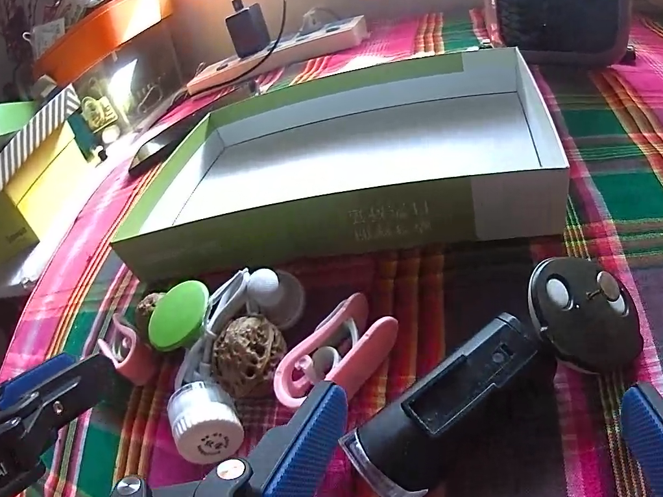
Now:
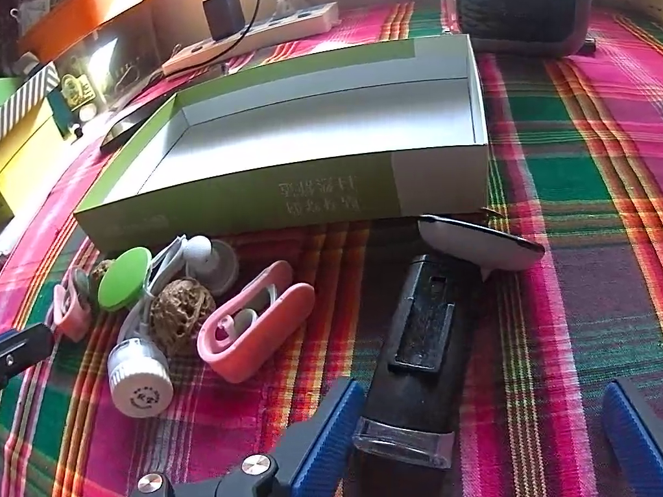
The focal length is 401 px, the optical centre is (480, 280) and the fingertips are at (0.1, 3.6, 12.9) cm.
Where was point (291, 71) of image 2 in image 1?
[330, 89]
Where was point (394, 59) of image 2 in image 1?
[441, 74]
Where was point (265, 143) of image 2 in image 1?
[311, 164]
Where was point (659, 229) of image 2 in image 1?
out of view
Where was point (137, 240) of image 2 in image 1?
[184, 268]
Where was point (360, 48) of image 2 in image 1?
[403, 64]
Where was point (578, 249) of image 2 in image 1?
[656, 269]
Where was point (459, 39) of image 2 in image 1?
[507, 52]
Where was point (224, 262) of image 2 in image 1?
[289, 294]
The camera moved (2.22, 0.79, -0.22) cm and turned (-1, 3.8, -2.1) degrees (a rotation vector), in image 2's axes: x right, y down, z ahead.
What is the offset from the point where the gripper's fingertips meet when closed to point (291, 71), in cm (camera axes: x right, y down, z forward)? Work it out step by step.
Same point in image 1: (330, 89)
Lens distortion: too large to triangulate
Depth ≈ 23.5 cm
Right of the camera ≈ -13.5 cm
Down from the camera ≈ -15.0 cm
Offset = (right, down, depth) − fingertips = (-13.5, -15.0, 23.5) − (0.1, 3.6, 12.9) = (-13.6, -18.6, 10.6) cm
Between the fingers? no
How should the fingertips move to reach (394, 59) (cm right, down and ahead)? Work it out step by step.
Same point in image 1: (441, 74)
Lens distortion: too large to triangulate
Depth ≈ 24.0 cm
Right of the camera ≈ -5.9 cm
Down from the camera ≈ -15.1 cm
Offset = (right, down, depth) − fingertips = (-5.9, -15.1, 24.0) − (0.1, 3.6, 12.9) = (-6.0, -18.7, 11.1) cm
Between the fingers? no
